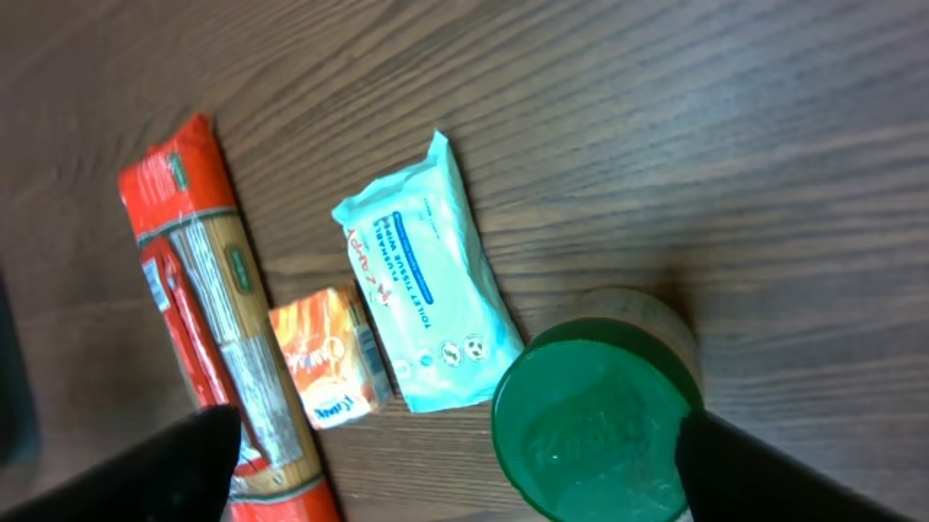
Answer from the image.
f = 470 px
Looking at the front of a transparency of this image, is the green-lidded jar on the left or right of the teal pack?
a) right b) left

a

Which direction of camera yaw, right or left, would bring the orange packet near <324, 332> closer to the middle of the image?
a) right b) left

b

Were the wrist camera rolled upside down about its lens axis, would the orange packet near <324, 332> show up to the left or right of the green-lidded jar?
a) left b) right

b

